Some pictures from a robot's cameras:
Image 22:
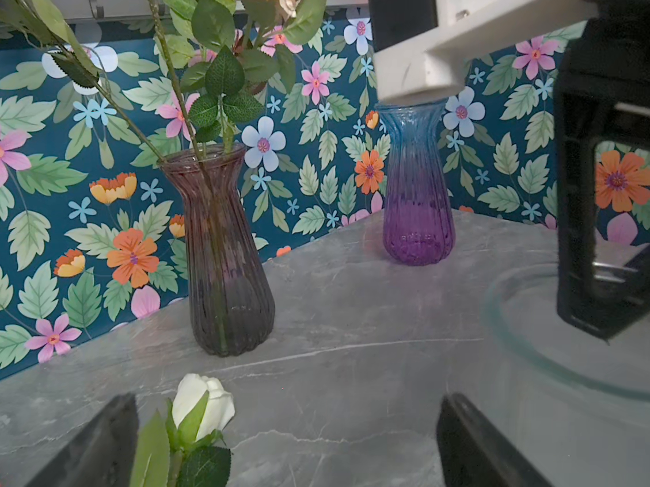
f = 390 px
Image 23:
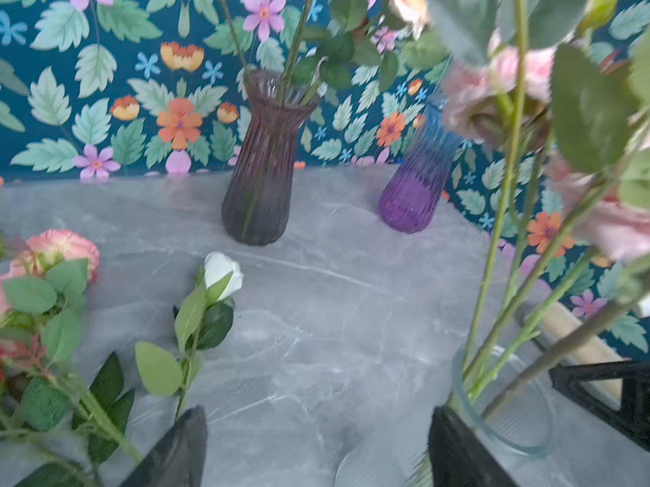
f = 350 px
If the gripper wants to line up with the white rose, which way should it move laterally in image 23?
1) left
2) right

1) left

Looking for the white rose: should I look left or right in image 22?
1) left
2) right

1) left

